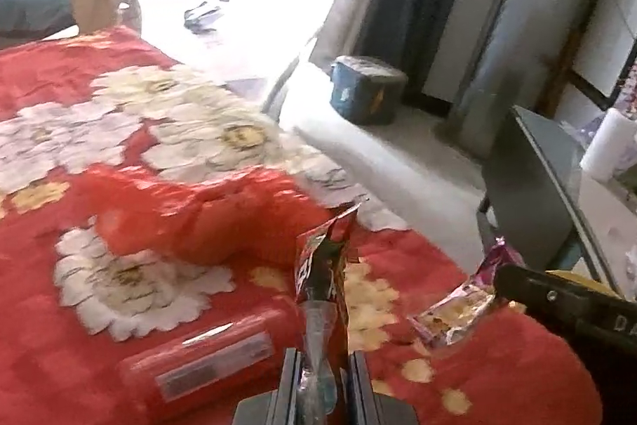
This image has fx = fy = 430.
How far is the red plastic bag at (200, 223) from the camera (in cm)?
26.0
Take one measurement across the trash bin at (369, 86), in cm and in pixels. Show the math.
Physical span ≈ 31.2 cm
Edge pixels: (333, 89), (402, 93)
Apparent span = √((402 - 333)² + (93 - 89)²) = 69 px
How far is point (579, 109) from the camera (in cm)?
154.7
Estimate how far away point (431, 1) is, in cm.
175.0
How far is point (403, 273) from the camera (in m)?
0.299
